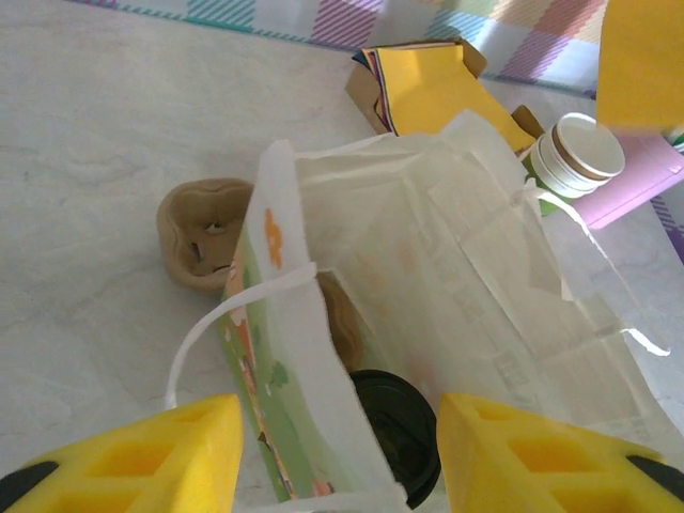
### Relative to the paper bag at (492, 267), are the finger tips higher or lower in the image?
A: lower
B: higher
A: lower

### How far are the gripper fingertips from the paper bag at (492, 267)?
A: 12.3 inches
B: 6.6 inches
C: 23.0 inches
B: 6.6 inches

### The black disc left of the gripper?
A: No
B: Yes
A: No

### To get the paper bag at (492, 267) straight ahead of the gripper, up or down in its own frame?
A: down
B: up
A: down

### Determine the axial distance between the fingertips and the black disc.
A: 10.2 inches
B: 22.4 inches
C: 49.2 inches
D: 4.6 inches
D: 4.6 inches

